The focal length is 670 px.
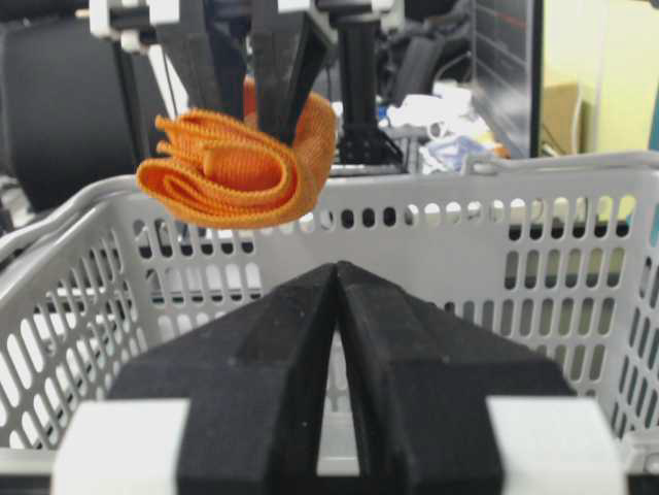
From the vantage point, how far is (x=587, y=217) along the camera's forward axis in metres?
0.415

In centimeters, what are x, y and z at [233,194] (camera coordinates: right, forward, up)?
(-3.0, 21.5, 2.0)

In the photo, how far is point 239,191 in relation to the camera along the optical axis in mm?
219

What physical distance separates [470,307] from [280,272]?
128mm

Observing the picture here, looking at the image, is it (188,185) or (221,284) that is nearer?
(188,185)

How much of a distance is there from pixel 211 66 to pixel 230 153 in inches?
1.87

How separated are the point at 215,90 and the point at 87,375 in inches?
7.88

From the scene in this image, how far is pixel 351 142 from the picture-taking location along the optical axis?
0.818m

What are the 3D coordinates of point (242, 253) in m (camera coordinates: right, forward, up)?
(-0.055, 0.444, 0.003)

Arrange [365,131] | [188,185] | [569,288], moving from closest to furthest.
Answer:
1. [188,185]
2. [569,288]
3. [365,131]

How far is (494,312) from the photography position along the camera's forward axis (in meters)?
0.439

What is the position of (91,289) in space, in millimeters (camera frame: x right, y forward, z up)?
(-138, 394, -19)

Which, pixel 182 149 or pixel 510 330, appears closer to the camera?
pixel 182 149

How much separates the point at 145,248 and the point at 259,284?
80mm

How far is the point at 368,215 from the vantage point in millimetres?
425

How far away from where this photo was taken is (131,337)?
1.441ft

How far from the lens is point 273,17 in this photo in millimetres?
236

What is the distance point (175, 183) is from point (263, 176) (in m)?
0.028

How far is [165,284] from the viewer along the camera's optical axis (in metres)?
0.452

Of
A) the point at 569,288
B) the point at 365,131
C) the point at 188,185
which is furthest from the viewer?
the point at 365,131

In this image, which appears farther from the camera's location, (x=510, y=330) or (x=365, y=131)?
(x=365, y=131)

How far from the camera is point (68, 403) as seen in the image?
13.89 inches

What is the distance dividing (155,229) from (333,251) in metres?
0.116
